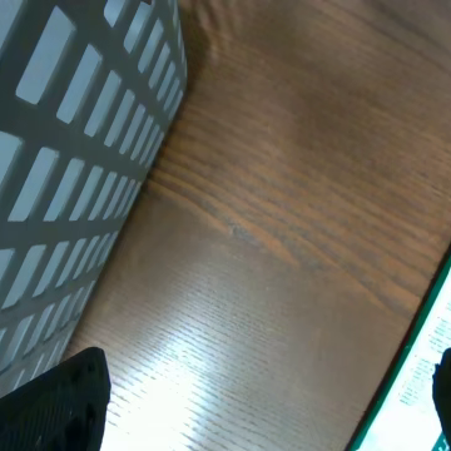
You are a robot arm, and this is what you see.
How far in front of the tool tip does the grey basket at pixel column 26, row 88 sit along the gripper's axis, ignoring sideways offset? About 4.4 centimeters, forward only.
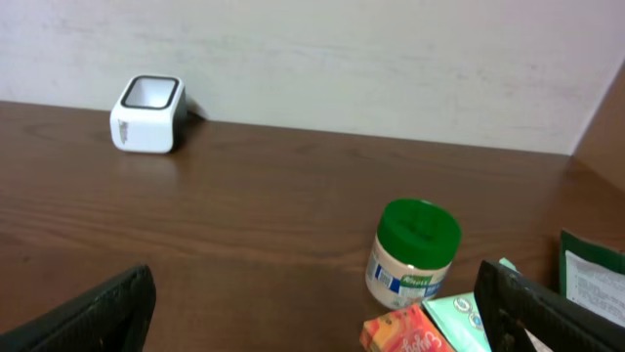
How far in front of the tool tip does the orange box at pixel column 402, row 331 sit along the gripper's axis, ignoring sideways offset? About 9.4 centimeters, forward only.
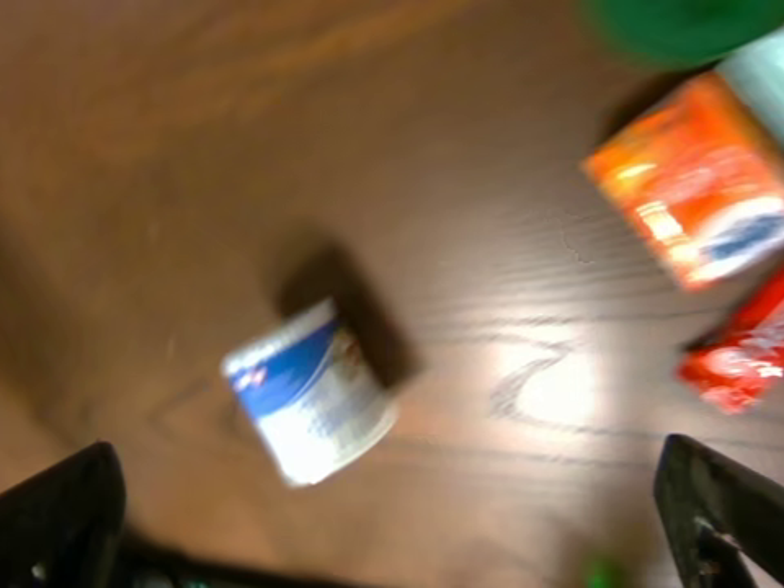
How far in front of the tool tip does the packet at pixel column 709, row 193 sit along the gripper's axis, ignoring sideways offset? About 13.2 centimeters, forward only.
